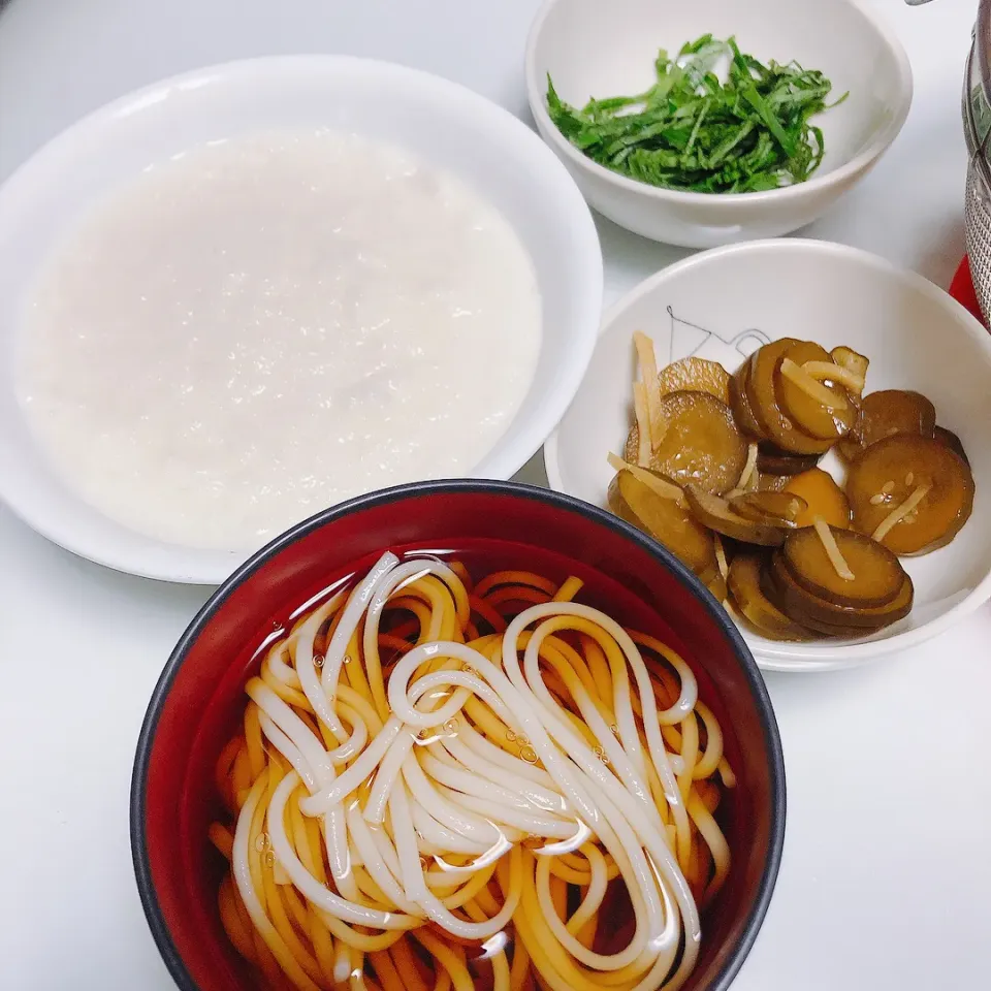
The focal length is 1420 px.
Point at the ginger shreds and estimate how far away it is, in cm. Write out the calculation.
Pixel: (650, 386)
Edge pixels: (640, 330), (659, 446)
Size in pixels = √((659 - 640)² + (446 - 330)²) = 118 px
True size ≈ 2.6 cm
Depth = focal length · true size / size in pixels = 1420 · 2.6 / 118 = 31.3 cm
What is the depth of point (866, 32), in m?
0.349
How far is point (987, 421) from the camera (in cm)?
31.6
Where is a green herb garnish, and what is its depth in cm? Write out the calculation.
Pixel: (706, 123)
Edge pixels: (557, 127), (844, 98)
Size in pixels = √((844 - 557)² + (127 - 98)²) = 288 px
True size ≈ 7.2 cm
Depth = focal length · true size / size in pixels = 1420 · 7.2 / 288 = 35.5 cm
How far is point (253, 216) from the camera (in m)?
0.326
